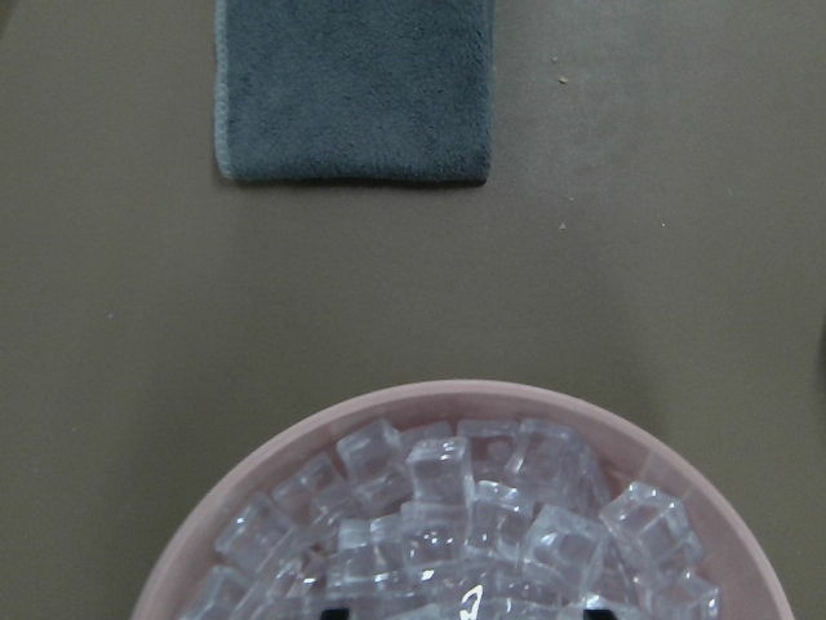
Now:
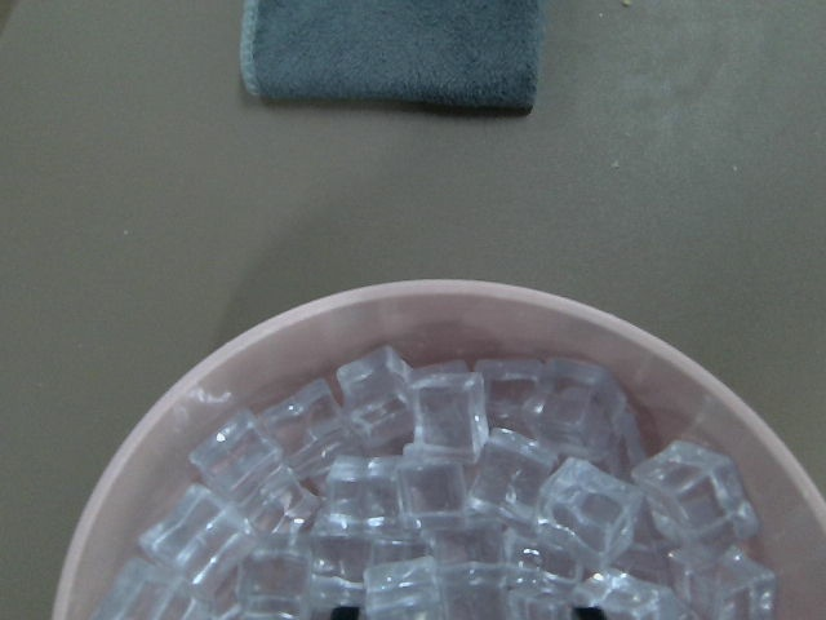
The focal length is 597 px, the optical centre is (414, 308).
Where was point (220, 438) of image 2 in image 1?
[239, 521]
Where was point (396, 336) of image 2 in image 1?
[389, 412]
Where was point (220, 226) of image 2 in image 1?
[203, 303]
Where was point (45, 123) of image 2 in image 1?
[18, 212]
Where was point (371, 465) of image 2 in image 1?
[373, 527]
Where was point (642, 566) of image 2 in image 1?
[610, 589]
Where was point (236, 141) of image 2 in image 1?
[213, 221]
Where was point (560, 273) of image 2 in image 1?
[521, 327]
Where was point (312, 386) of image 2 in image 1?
[316, 460]
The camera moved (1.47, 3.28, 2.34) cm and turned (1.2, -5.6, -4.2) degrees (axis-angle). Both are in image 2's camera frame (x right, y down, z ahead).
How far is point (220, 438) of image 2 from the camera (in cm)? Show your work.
Same point in image 1: (239, 521)
Lens distortion: small
Corrected for the turn = (239, 521) rotated by (-1.2, 5.6, 4.2) degrees = (285, 519)
Shift in y = 519 − 438 = 81 px
Pixels from centre = 519 − 308 = 211 px
Depth = (focal length × move down − pixels from centre × move ahead) / shift = (597 × 3.28 − 211 × 2.34) / 81 = (1958.16 − 493.74) / 81 = 1464.42 / 81 = 18.1 cm
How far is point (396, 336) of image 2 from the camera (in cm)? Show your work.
Same point in image 1: (389, 412)
Lens distortion: small
Corrected for the turn = (389, 412) rotated by (-1.2, 5.6, 4.2) degrees = (439, 425)
Shift in y = 425 − 336 = 89 px
Pixels from centre = 425 − 308 = 117 px
Depth = (focal length × move down − pixels from centre × move ahead) / shift = (597 × 3.28 − 117 × 2.34) / 89 = (1958.16 − 273.78) / 89 = 1684.38 / 89 = 18.9 cm
